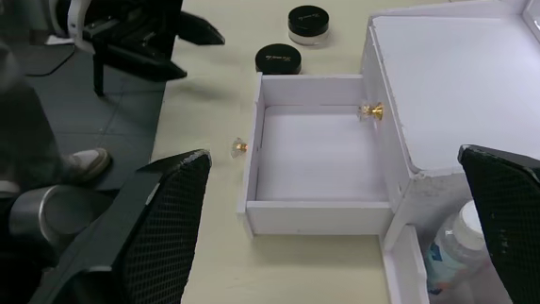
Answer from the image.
Operator: Is the black jar lid's center x pixel coordinate greater than the white cap at (x=466, y=229)'s?
Robot: no
Operator: Suppose a radar at the camera lens pinged once. Would the echo off the bottle at (x=456, y=253) arrive before the echo off the black jar lid?
Robot: yes
Operator: In the camera image, which way should you not move to go from the black jar lid toward the white cap at (x=466, y=229), right or left?
Robot: left
